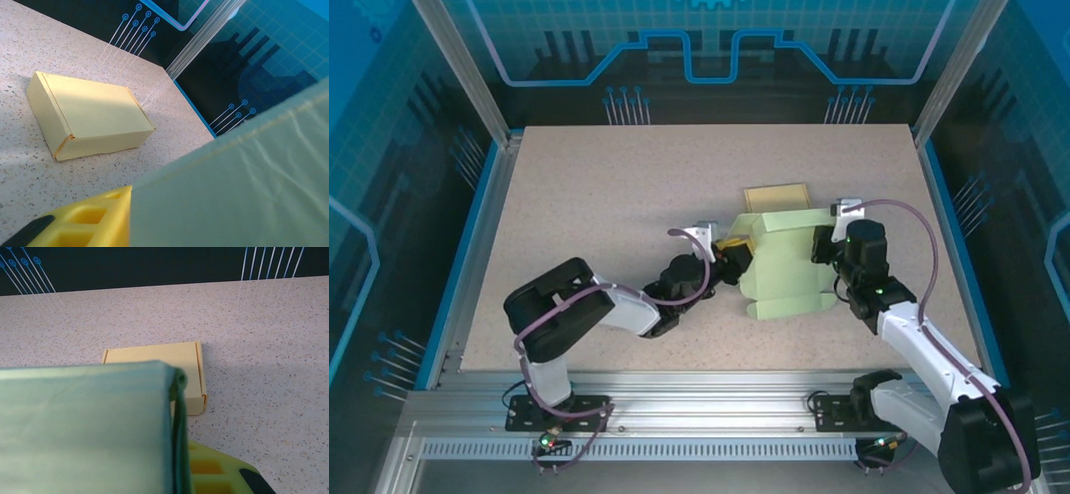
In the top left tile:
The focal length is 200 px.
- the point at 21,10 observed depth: 383 mm
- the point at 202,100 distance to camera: 702 mm
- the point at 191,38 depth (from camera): 707 mm
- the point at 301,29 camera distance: 532 mm
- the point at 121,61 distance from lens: 532 mm
